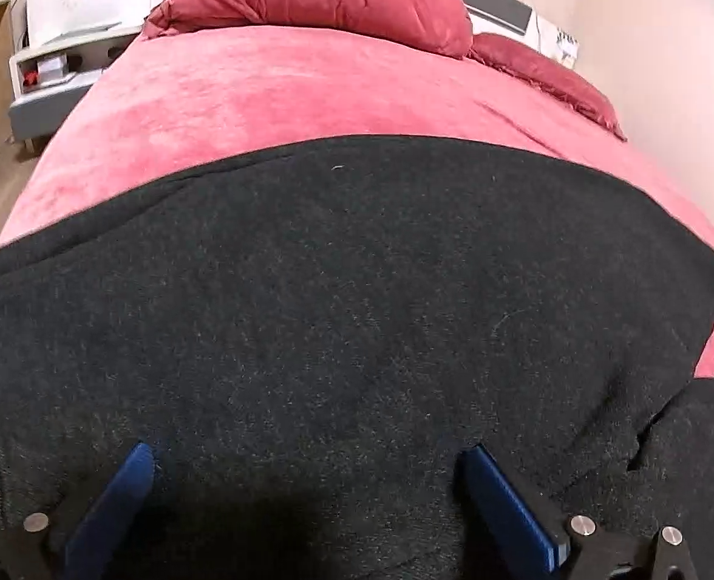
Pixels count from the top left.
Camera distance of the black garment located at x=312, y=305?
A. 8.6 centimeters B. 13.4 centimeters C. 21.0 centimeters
B
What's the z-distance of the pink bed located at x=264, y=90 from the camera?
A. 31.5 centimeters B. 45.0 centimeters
A
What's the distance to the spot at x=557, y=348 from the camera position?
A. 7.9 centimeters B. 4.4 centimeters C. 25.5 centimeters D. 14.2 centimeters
D
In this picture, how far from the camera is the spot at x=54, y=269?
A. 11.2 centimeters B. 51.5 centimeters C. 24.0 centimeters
A
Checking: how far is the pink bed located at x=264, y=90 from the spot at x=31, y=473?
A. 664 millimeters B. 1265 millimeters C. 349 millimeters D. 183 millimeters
C
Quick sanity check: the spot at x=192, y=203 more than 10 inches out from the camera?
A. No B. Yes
A
